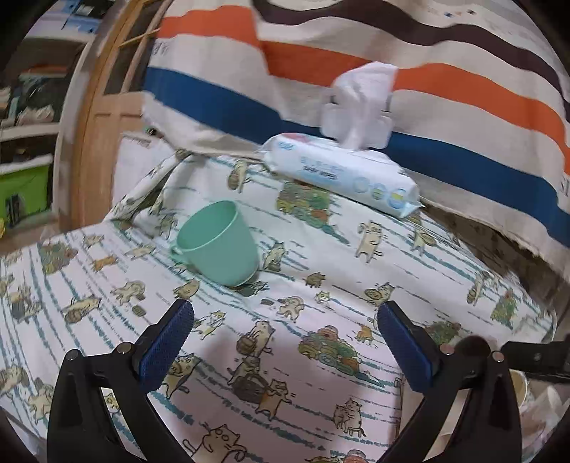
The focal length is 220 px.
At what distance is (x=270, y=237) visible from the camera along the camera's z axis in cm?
31.5

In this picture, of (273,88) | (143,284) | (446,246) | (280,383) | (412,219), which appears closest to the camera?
(280,383)

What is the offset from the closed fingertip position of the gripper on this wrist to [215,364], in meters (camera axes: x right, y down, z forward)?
(-0.060, 0.077, 0.033)

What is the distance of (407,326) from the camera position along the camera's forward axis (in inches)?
3.22

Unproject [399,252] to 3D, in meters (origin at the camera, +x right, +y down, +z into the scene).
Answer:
(0.148, 0.018, 0.254)

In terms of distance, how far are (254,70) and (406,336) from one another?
35.1 cm

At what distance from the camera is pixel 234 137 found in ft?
0.990

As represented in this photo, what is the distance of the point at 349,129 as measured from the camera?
0.266m

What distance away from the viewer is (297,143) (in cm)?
25.3

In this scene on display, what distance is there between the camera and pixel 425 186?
300 mm

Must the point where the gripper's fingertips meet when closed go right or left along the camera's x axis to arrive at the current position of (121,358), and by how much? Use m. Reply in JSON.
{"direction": "left", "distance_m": 0.060}

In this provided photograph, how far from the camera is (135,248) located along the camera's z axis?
0.269 meters

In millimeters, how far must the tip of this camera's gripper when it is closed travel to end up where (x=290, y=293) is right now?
176

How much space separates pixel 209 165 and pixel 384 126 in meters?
0.267

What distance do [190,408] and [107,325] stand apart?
0.366 feet

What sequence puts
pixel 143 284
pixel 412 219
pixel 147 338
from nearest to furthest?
pixel 147 338 → pixel 143 284 → pixel 412 219

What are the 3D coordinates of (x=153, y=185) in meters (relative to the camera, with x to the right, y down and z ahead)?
(-0.210, -0.084, 0.300)

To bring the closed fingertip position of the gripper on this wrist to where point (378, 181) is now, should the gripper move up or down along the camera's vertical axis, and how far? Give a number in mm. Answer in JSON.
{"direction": "up", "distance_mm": 103}

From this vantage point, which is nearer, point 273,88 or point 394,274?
point 394,274

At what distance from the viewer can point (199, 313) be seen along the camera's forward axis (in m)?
0.217

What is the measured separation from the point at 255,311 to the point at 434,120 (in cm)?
37.9

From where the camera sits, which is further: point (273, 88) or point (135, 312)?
point (273, 88)

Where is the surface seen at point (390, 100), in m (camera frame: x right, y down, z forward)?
(0.168, -0.217, 0.266)

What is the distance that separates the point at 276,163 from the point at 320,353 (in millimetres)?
234

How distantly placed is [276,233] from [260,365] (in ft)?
0.596

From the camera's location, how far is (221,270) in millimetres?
259

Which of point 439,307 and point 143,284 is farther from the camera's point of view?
point 439,307
